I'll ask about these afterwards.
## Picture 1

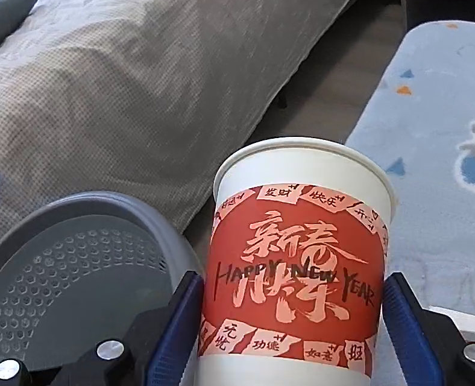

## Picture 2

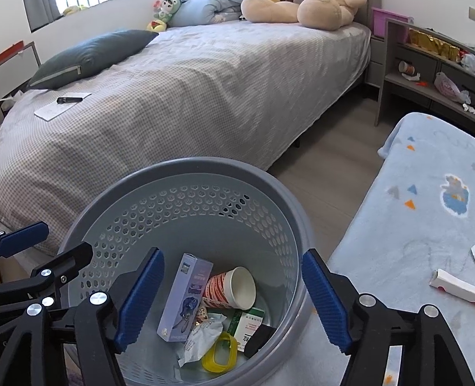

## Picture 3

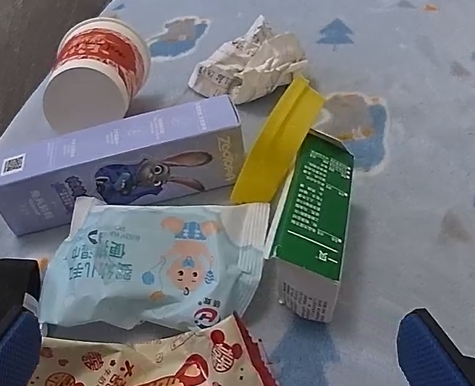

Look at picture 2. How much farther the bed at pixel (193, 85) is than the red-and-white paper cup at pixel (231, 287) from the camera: fourteen centimetres.
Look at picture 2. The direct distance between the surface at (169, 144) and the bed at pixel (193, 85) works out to fourteen centimetres.
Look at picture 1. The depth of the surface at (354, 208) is eleven centimetres.
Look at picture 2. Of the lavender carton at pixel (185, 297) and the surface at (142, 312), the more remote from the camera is the lavender carton at pixel (185, 297).
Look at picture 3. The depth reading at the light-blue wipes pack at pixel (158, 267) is twenty centimetres.
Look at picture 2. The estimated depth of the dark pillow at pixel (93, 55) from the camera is fifty-two centimetres.
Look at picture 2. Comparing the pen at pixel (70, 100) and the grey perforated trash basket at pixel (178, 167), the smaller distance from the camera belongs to the grey perforated trash basket.
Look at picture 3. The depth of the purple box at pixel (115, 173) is twenty-four centimetres.
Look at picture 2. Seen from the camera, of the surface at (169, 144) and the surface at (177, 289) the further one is the surface at (169, 144).
